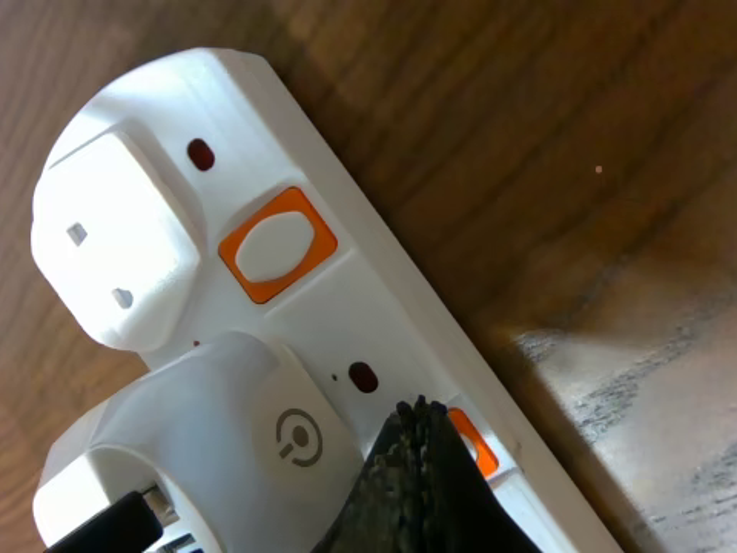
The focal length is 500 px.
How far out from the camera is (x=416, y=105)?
104mm

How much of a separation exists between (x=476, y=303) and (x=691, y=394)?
0.153ft

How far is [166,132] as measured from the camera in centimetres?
10.1

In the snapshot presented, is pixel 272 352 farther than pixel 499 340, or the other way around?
pixel 499 340

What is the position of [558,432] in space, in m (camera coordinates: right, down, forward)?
(0.043, 0.036, 0.111)

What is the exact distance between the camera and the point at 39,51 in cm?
14.8

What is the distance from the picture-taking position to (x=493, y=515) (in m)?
0.059

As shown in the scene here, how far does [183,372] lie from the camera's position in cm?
8.2

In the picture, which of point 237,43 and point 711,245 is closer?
point 711,245

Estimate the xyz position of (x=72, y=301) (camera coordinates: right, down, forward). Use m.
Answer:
(-0.071, 0.006, 0.123)

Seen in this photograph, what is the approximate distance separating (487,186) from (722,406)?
64 millimetres

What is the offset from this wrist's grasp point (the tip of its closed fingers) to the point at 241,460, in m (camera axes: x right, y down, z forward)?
(-0.023, -0.007, -0.020)

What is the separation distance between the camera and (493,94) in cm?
9.7

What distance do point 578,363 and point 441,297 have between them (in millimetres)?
33

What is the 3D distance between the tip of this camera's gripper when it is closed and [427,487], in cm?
2.7

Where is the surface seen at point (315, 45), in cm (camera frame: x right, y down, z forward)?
(-1.1, -5.1, 11.0)

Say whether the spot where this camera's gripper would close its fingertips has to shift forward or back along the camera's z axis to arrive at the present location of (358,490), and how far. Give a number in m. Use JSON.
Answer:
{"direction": "back", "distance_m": 0.024}

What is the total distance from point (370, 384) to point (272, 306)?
0.083 ft

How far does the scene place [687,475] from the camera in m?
0.101

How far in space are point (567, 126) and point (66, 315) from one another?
173 mm

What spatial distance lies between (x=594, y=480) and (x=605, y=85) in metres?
0.085

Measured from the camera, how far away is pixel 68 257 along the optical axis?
11.9 cm

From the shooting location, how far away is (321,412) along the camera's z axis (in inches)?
3.43

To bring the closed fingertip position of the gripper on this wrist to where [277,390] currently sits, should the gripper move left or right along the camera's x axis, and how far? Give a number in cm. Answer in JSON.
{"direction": "left", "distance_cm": 2.0}

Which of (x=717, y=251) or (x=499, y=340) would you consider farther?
(x=499, y=340)
